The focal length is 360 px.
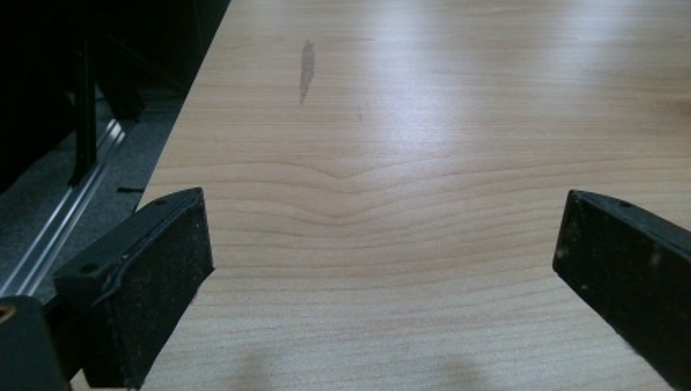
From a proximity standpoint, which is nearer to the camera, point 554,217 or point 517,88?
point 554,217

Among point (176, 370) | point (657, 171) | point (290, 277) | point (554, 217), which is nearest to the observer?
point (176, 370)

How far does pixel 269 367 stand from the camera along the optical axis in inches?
5.03

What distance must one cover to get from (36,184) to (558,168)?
1370 mm

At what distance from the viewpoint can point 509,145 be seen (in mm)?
215

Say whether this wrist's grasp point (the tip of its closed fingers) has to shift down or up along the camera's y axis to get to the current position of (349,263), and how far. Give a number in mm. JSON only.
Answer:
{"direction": "down", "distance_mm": 23}

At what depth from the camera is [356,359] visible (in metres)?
0.130

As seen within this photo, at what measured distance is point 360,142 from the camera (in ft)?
0.706

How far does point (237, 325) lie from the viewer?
0.138 meters

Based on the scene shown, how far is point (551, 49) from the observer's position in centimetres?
30.8

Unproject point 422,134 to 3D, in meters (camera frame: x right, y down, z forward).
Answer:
(0.048, -0.039, 0.222)

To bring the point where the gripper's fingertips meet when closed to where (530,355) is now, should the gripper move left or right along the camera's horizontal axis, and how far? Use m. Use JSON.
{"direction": "right", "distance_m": 0.059}

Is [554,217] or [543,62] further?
[543,62]

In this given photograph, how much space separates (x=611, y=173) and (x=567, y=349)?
11.8 centimetres

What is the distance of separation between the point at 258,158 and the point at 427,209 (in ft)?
0.326

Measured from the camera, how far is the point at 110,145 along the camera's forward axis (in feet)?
3.972

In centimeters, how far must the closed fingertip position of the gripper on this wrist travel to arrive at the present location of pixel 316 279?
5.3

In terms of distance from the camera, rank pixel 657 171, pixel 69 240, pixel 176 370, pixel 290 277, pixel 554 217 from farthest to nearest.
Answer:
pixel 69 240, pixel 657 171, pixel 554 217, pixel 290 277, pixel 176 370

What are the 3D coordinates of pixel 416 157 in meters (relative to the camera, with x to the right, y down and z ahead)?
(0.041, -0.023, 0.207)

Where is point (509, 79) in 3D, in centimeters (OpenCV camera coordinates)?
(12.6, -9.0, 27.1)

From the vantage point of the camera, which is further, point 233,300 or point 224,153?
point 224,153

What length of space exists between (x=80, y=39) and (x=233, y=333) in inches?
45.75

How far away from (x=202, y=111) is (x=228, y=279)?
0.133 m

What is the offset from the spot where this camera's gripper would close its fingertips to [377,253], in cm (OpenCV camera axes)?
(0.5, 1.9, 4.8)

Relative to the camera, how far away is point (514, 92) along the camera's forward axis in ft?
0.848

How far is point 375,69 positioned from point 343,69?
0.026m

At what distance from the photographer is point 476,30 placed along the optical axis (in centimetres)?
33.4
